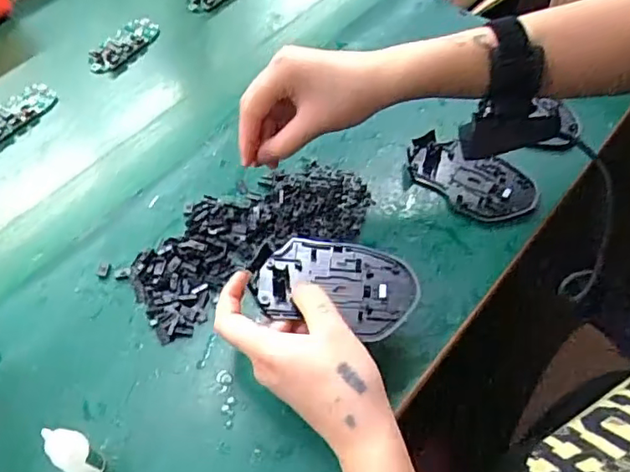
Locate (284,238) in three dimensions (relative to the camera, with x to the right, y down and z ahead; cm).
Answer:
(-2.7, 0.3, 47.7)

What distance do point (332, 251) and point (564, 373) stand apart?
308 millimetres

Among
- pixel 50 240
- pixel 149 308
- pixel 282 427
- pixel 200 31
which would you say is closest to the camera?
pixel 282 427

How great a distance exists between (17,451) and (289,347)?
0.677ft

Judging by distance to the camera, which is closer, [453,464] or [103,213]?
[103,213]

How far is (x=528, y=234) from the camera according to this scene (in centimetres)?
49.1

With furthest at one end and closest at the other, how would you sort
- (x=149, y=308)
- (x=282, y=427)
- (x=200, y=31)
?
(x=200, y=31)
(x=149, y=308)
(x=282, y=427)

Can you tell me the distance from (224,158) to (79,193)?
0.457ft

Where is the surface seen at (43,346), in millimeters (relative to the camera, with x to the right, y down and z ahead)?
(-210, 86, 422)

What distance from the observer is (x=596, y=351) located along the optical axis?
0.582 meters

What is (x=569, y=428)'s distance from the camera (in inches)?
14.55

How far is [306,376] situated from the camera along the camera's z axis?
13.50 inches

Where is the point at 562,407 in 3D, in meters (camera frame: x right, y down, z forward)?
(0.242, 0.169, 0.565)

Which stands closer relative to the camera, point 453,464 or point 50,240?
point 50,240

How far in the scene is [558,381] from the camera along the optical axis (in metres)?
0.573

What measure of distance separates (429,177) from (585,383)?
0.256m

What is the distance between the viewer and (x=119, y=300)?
0.446 metres

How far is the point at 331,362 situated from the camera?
34.2cm

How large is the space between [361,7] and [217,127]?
0.280 m

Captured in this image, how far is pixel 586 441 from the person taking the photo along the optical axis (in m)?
0.354

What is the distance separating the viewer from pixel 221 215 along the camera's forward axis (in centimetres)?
48.4

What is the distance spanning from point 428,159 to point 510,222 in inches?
3.69

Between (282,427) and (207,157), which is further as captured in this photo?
(207,157)
